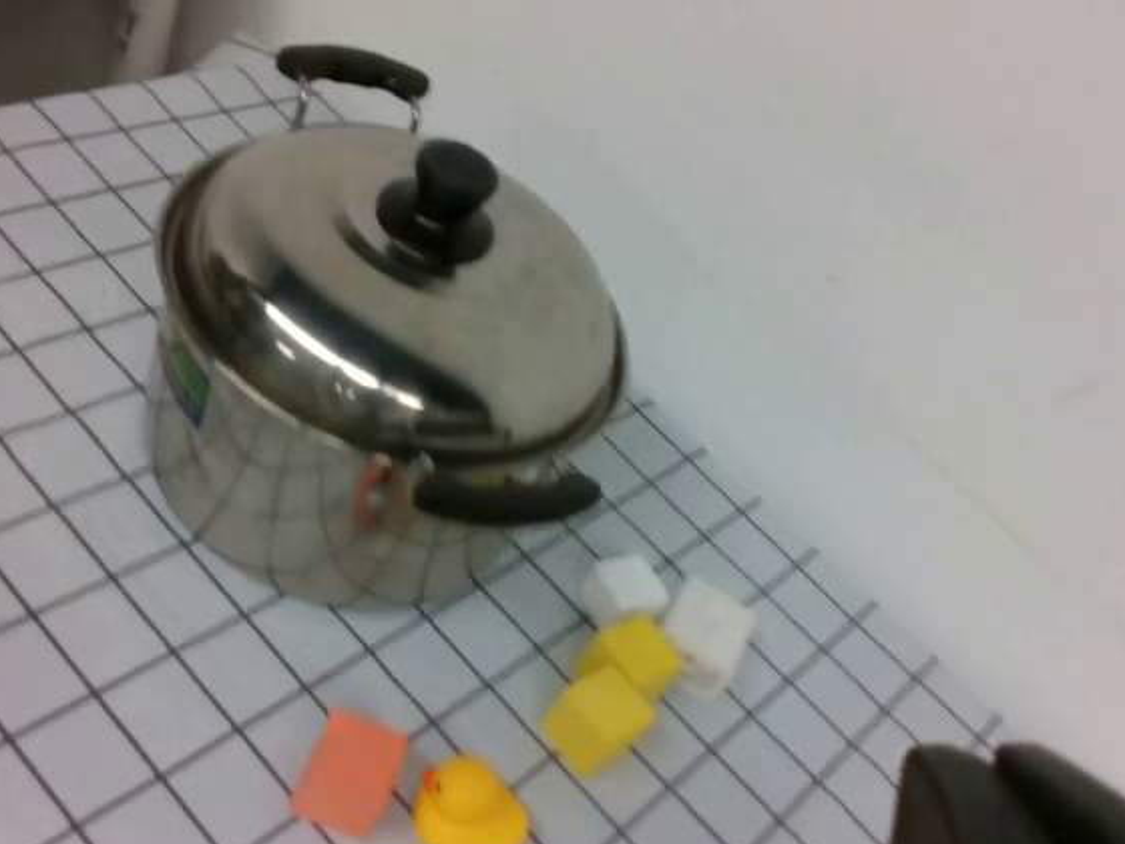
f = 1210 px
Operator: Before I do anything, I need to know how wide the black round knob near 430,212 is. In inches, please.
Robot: That'd be about 2.1 in.
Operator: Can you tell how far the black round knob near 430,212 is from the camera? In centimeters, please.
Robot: 53.4 cm or so.
